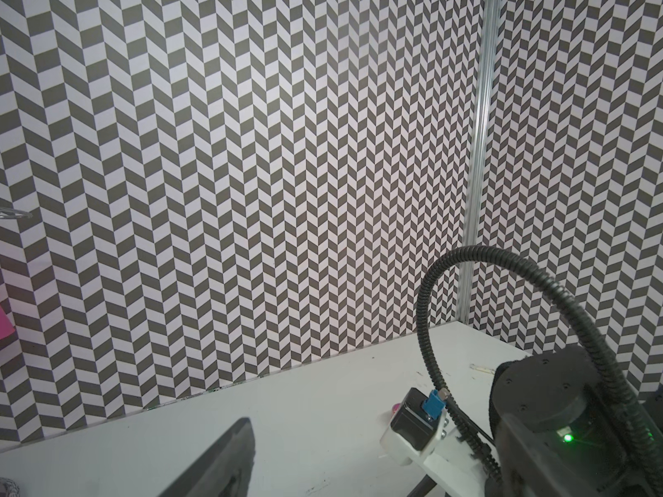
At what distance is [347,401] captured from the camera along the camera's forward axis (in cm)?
50.2

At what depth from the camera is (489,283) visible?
76.1cm

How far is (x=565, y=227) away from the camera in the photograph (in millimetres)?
600

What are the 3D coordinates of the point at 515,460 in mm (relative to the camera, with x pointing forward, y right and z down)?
(70, 52, 56)

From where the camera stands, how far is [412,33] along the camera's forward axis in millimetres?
649

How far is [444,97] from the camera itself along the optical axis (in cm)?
71.0

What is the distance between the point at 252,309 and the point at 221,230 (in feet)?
0.529

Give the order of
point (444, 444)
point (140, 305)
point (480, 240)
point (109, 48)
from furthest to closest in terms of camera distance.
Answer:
point (480, 240), point (140, 305), point (109, 48), point (444, 444)

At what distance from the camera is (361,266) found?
676 mm

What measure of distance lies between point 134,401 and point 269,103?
56.2cm

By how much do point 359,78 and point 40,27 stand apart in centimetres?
47.9

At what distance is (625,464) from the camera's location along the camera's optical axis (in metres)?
0.123

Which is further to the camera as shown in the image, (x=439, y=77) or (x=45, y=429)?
(x=439, y=77)

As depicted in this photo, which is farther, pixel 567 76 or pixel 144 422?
pixel 567 76

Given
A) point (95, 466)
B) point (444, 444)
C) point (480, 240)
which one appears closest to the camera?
point (444, 444)

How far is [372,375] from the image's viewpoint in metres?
0.580

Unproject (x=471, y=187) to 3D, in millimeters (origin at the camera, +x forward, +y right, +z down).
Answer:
(777, 411, -164)

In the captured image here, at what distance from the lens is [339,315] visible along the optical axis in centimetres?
67.0

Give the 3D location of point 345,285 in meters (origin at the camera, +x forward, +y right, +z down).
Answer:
(0.666, 0.040, 0.087)

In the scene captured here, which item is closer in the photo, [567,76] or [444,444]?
[444,444]

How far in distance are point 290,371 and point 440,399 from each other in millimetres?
451

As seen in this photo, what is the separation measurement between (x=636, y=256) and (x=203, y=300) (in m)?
0.855

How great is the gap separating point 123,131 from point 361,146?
0.418m
